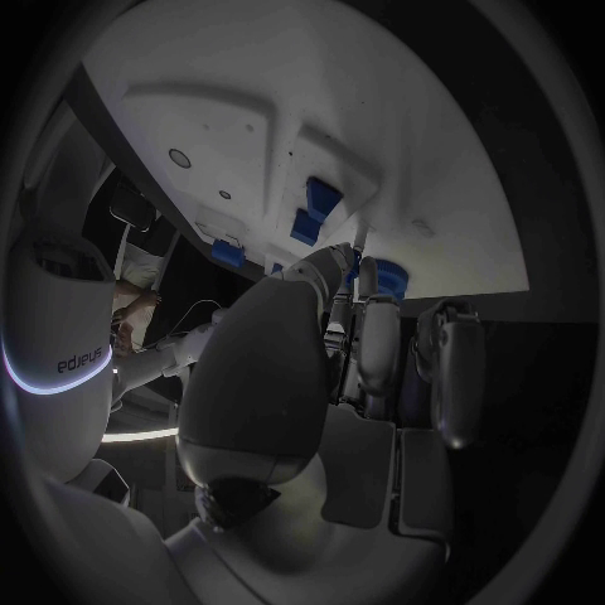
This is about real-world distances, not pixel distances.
the point at column 255, row 206 ↔ the point at column 339, row 175 distance: 0.094 meters
the point at column 401, row 252 camera distance: 0.148 meters
the point at column 369, row 140 / the point at column 296, row 146 distance: 0.039 meters
distance from camera to the point at column 339, row 175: 0.088 meters
the point at column 296, row 146 camera distance: 0.079 meters
line length the point at column 401, row 252 to the point at column 320, row 182: 0.100 meters
